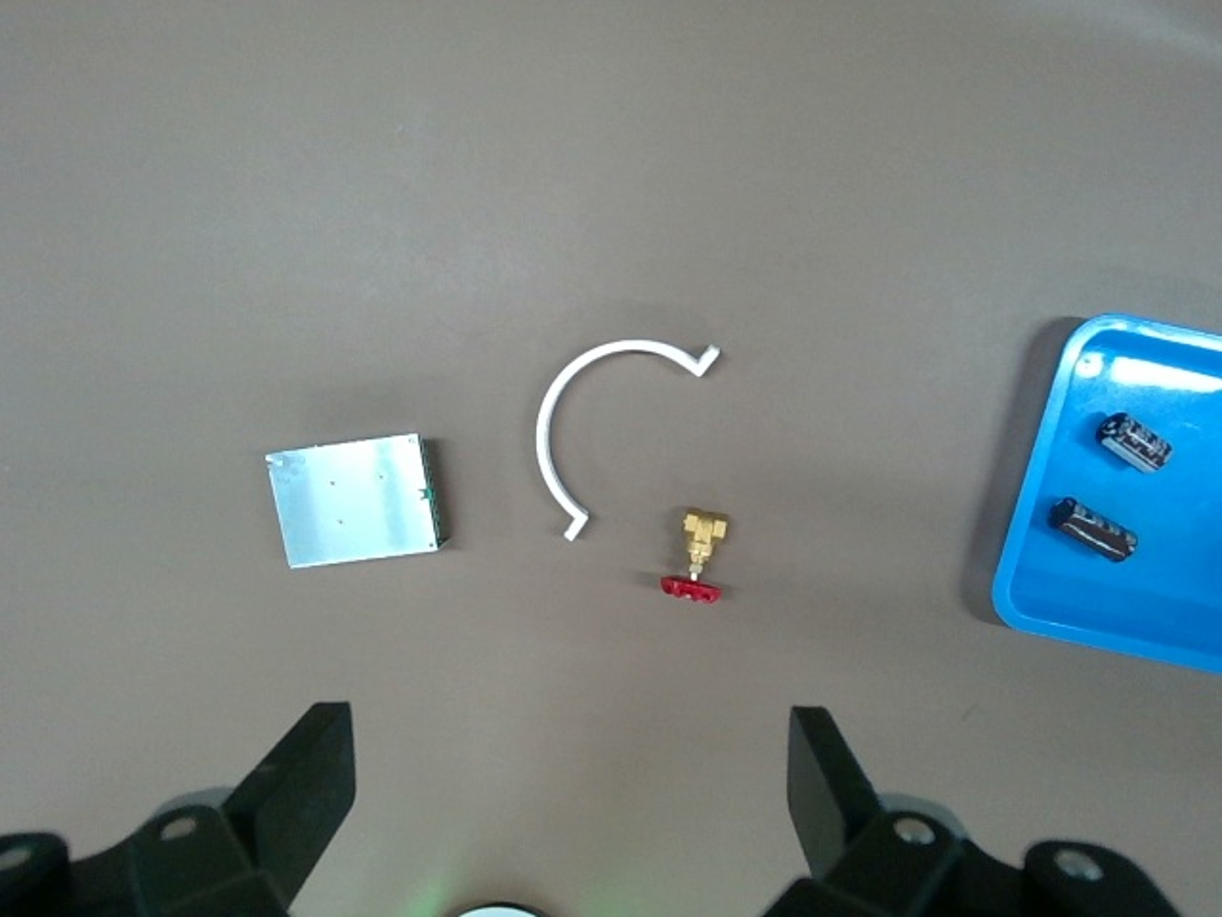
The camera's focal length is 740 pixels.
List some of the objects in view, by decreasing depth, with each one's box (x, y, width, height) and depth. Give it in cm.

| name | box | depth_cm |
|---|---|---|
| blue tray | [993, 315, 229, 357] | 63.0 |
| brass valve | [684, 508, 43, 73] | 61.3 |
| silver metal box | [265, 434, 178, 133] | 60.7 |
| black capacitor | [1048, 497, 90, 65] | 59.6 |
| white curved plastic part | [537, 340, 183, 201] | 59.4 |
| black capacitor | [1096, 413, 76, 59] | 58.9 |

